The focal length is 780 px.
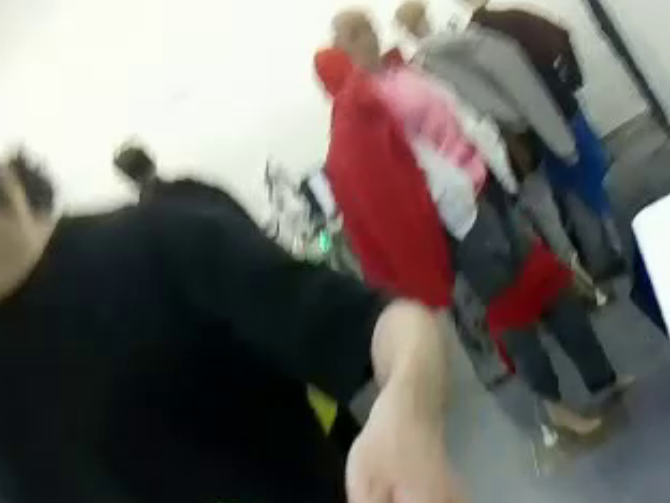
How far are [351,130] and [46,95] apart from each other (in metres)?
4.130

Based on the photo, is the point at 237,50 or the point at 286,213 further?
the point at 237,50

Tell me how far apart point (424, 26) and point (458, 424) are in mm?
1734

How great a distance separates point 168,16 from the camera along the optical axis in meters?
5.526

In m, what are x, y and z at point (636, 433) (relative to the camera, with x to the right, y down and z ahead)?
(0.971, 0.589, 2.329)

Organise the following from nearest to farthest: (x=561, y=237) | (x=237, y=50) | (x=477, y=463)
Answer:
(x=477, y=463), (x=561, y=237), (x=237, y=50)

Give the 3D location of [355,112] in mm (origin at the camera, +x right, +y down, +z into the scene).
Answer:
(58, -431, 2387)

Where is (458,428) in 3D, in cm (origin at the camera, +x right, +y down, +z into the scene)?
(52.2, 76.2, 323.7)

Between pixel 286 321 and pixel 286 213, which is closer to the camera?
pixel 286 321

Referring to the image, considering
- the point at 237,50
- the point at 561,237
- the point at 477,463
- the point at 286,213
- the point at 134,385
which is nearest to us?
the point at 134,385

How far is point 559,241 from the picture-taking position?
3.318 m

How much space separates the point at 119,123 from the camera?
5.953m

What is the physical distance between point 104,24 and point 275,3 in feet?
4.242

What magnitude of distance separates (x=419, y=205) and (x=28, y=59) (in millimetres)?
4282

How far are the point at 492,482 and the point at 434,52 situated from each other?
1731 mm

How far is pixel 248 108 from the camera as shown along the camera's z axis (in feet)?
19.492

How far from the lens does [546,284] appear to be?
2.414 m

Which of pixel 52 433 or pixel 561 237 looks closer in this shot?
pixel 52 433

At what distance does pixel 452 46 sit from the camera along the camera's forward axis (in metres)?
3.109

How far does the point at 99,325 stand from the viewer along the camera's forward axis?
0.708m

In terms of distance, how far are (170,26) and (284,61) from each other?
0.904 m

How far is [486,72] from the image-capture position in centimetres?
311.6

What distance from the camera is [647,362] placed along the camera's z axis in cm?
265.7
